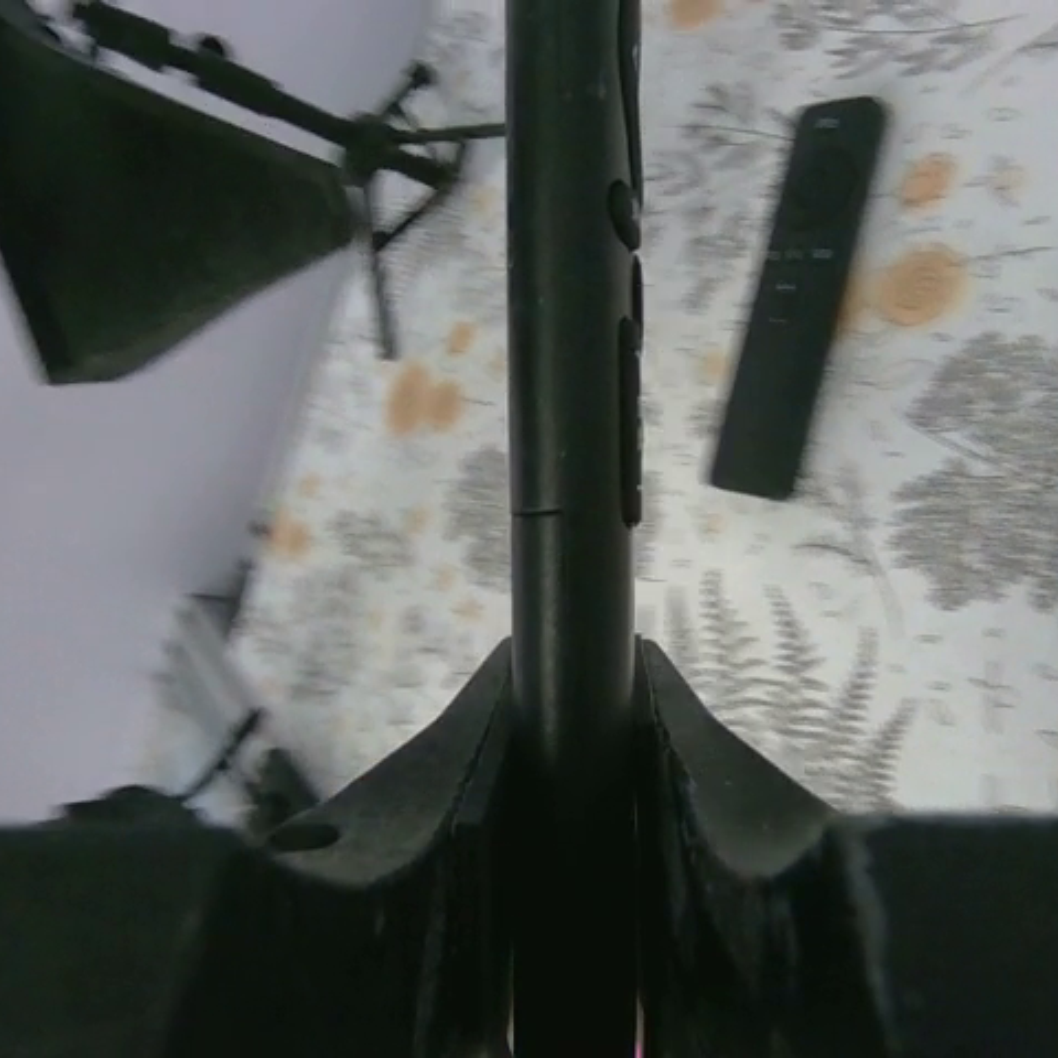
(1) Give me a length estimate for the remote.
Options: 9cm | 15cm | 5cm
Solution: 15cm
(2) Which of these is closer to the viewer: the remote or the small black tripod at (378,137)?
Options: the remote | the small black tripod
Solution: the remote
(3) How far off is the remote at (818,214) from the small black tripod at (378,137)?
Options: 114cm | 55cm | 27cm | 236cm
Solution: 27cm
